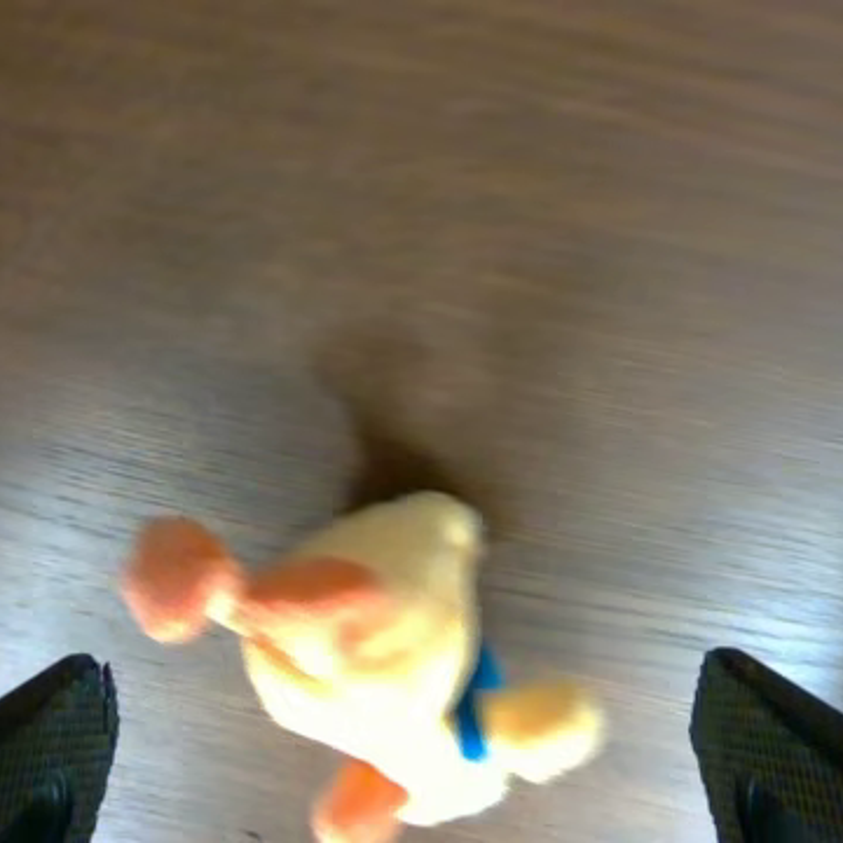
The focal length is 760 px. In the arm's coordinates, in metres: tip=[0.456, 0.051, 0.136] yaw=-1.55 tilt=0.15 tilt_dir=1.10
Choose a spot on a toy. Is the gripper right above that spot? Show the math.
Toy: at (373, 675)
Where the gripper would land: (471, 356)
Error right in the picture ≈ -0.019 m
Error up in the picture ≈ -0.071 m
Picture right, in the arm's axes = (cos(yaw), sin(yaw)) = (cos(-1.55), sin(-1.55)) = (0.021, -1.000)
Picture up, in the arm's axes = (-sin(yaw), cos(yaw)) = (1.000, 0.021)
Move = error right · picture right + error up · picture up = -0.019 · (0.021, -1.000) + (-0.071) · (1.000, 0.021) = (-0.071, 0.018) m
Goal = tip + move = (0.456, 0.051) + (-0.071, 0.018) = (0.385, 0.069) m
Distance to move = √((-0.071)² + 0.018²) = 0.073 m
Lined up (within 0.02 m)? 0.073 ≥ 0.02, so no
